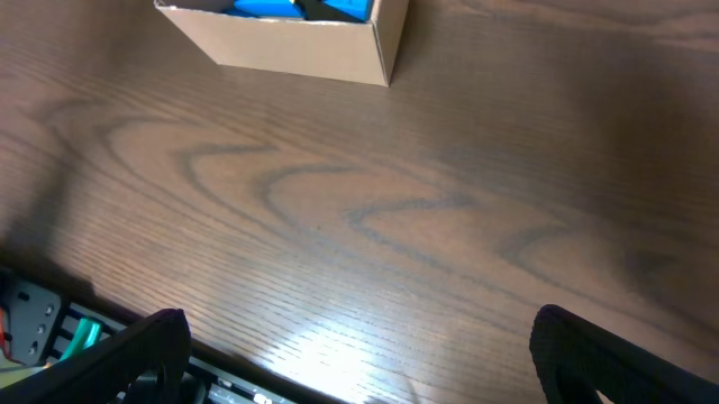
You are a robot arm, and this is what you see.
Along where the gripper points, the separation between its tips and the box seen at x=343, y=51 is 0.25 m.
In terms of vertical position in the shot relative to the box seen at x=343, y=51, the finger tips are further down.
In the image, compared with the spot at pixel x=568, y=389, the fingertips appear higher.
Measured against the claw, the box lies left.
